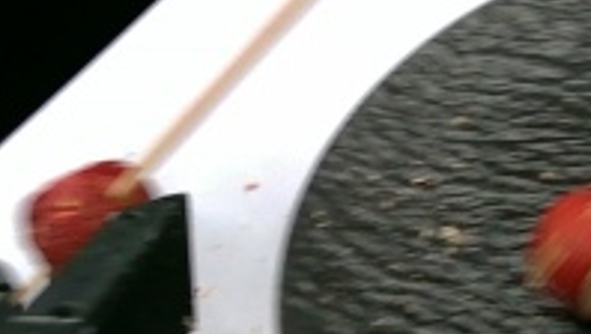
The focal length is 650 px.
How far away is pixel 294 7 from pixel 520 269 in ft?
0.822

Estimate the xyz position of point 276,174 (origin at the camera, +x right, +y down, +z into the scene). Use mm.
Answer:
(-8, 3, 290)

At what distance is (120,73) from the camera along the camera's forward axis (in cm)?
47.1

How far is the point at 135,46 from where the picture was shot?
1.602 ft

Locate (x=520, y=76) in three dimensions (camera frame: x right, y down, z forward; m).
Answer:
(0.079, -0.032, 0.222)

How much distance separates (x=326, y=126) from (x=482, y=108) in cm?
8.5

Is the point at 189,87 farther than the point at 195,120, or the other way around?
the point at 189,87

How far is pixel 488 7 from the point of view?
0.796 feet

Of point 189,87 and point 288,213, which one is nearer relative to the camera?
point 288,213

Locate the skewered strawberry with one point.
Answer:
(70, 210)

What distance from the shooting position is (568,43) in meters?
0.218

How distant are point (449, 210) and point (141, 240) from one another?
0.140 m

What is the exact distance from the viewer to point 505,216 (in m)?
0.194

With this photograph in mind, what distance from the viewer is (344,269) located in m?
0.207

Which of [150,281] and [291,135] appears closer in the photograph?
[150,281]

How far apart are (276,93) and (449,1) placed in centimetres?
9.7

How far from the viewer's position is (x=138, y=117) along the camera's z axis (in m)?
0.406

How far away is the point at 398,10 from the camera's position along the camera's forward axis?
0.323m
